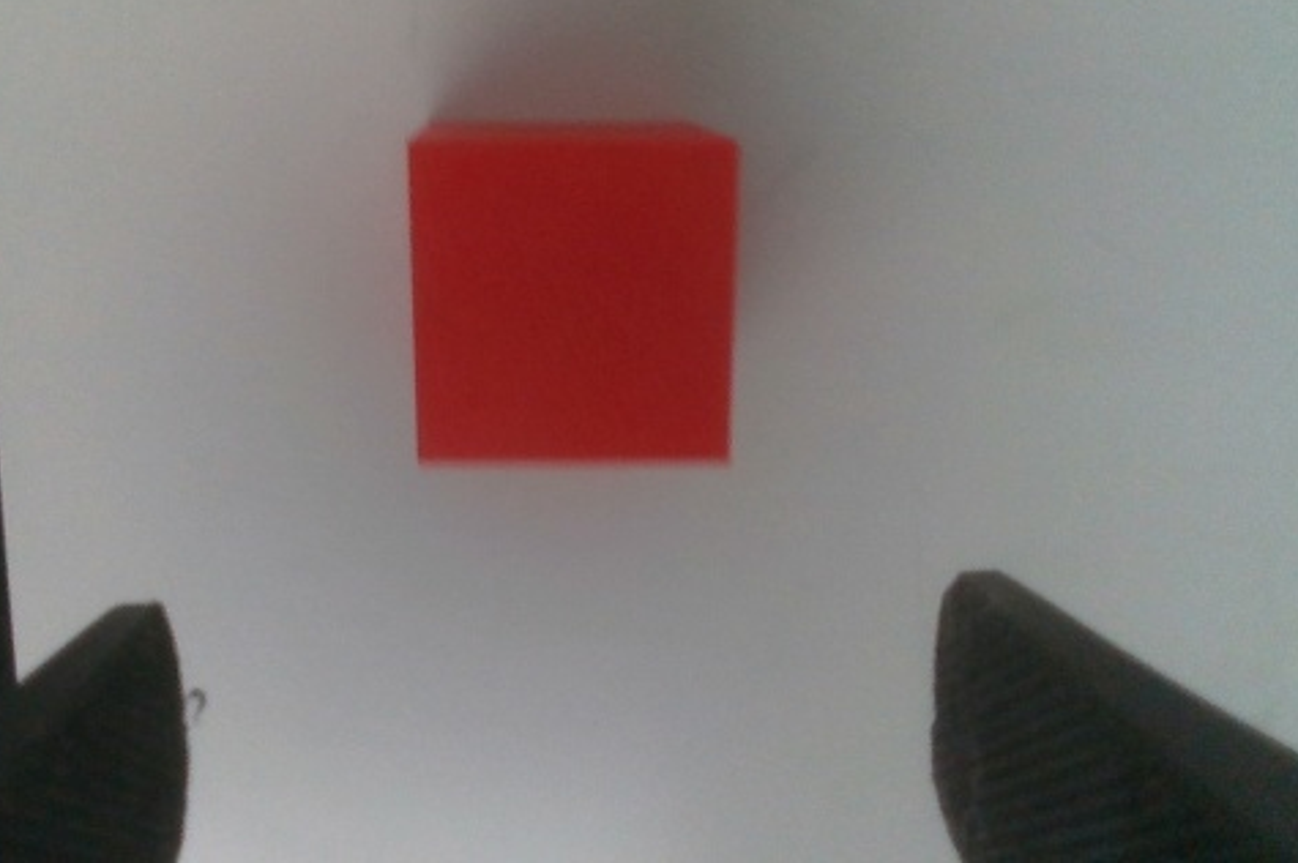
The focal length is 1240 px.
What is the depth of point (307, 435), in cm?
23.9
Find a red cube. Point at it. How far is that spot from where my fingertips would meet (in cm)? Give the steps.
Where the fingertips would meet: at (568, 694), depth ~ 11.9 cm
Red cube: at (575, 299), depth ~ 17.6 cm
Forward = object depth - fingertip depth = 17.6 - 11.9 = 5.7 cm
Right of the fingertips ~ 0.3 cm
Down from the fingertips ~ -4.2 cm
Distance = sqrt(forward**2 + right**2 + down**2) = sqrt(5.7**2 + 0.3**2 + (-4.2)**2) = 7.1 cm
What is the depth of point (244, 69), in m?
0.222
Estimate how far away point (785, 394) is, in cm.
23.7
